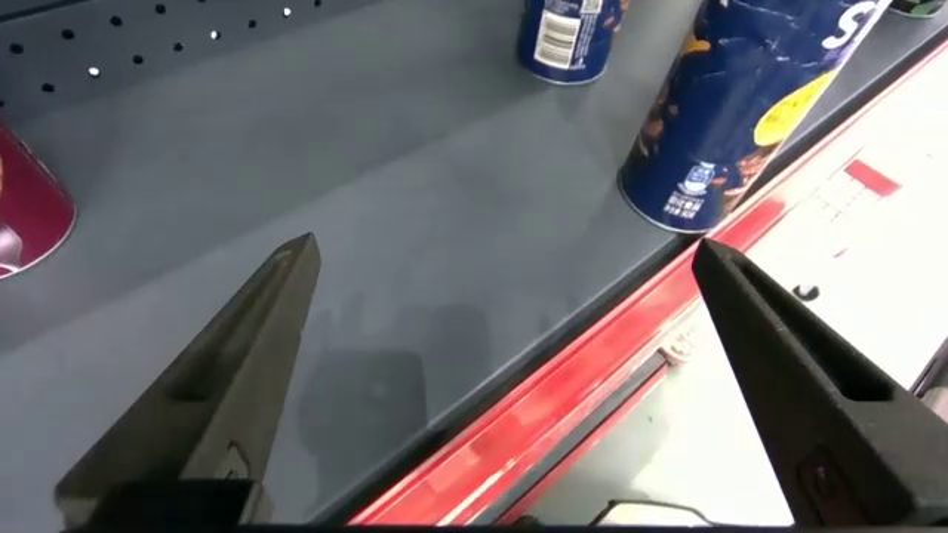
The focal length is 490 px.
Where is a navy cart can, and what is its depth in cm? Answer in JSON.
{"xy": [768, 49], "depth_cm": 18.9}
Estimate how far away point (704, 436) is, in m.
1.13
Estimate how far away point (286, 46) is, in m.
0.35
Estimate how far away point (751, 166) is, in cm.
23.2
